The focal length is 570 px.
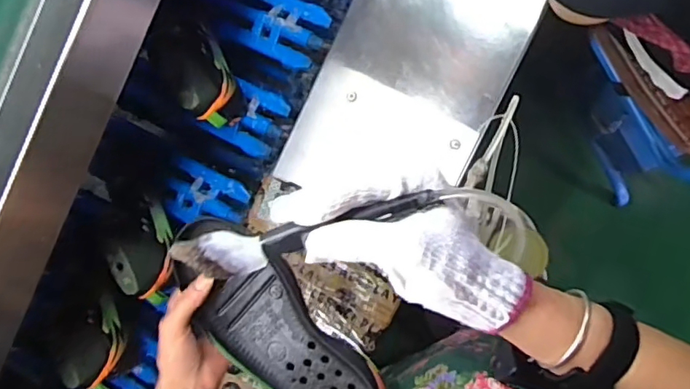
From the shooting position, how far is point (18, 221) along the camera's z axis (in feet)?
1.527

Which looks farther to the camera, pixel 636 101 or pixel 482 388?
pixel 636 101

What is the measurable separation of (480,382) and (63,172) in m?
0.395

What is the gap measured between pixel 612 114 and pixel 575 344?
31.08 inches

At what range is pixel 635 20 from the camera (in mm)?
752

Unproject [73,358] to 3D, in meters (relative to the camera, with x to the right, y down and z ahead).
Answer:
(-0.364, 0.219, 0.755)

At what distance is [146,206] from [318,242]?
1.731 feet

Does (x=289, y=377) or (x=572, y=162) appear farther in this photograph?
(x=572, y=162)

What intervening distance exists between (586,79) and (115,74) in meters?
1.158

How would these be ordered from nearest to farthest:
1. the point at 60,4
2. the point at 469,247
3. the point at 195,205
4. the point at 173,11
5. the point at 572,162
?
1. the point at 469,247
2. the point at 60,4
3. the point at 173,11
4. the point at 195,205
5. the point at 572,162

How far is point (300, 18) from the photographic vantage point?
0.810 m

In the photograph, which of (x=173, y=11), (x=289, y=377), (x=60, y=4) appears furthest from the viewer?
(x=173, y=11)

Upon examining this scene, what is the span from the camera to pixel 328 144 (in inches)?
30.31

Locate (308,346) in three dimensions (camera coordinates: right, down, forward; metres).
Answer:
(-0.033, 0.137, 0.511)

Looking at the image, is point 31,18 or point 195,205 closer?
point 31,18

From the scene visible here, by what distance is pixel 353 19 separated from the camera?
0.756 meters

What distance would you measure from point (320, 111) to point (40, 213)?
1.266 ft

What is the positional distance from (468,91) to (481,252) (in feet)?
1.299

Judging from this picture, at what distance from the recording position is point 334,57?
760mm

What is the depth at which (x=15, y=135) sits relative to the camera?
1.424 ft

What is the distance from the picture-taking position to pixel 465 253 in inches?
13.90

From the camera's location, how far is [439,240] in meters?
0.347

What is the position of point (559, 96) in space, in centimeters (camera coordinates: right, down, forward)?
(51.7, -23.6, 136.1)
